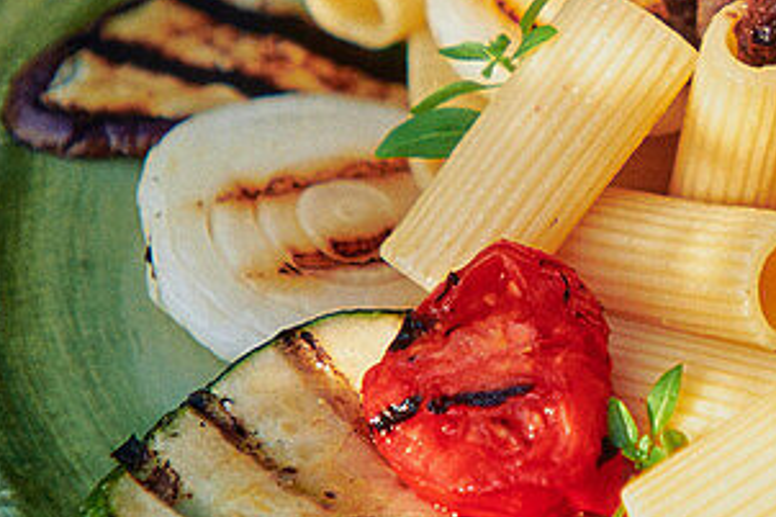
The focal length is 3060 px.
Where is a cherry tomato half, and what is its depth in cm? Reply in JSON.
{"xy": [499, 392], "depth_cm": 32.9}
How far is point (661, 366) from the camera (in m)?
0.359
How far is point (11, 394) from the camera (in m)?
0.346
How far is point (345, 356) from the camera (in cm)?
34.7
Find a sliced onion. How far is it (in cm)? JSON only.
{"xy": [271, 217], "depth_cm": 37.1}
